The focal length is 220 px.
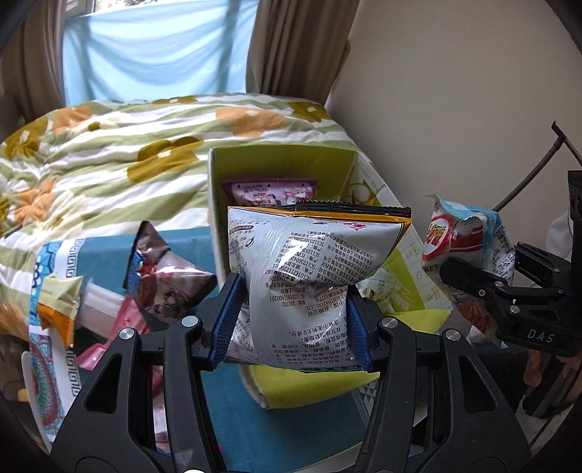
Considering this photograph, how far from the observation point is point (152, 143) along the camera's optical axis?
641 mm

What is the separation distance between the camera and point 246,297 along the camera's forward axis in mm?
110

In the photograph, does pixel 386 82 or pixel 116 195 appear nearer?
pixel 116 195

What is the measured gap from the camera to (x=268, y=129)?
2.724 feet

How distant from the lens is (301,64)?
104.4cm

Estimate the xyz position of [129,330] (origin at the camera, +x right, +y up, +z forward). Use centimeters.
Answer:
(-6.4, -4.2, 6.3)

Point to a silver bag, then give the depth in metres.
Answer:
(309,276), 0.094 metres

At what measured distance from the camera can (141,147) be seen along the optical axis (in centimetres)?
62.0

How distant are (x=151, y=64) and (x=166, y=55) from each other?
96mm

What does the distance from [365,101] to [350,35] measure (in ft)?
1.506

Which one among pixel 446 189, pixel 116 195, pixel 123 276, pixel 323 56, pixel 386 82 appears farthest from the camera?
pixel 323 56

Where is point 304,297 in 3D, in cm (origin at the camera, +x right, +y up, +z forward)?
(0.6, -3.3, 9.4)

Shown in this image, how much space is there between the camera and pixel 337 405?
0.697 feet

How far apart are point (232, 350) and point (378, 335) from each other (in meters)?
0.084

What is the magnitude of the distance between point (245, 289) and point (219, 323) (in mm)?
34

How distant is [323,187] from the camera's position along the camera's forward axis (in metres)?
0.370

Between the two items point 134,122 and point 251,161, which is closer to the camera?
point 251,161

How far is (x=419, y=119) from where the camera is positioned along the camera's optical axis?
67.2cm
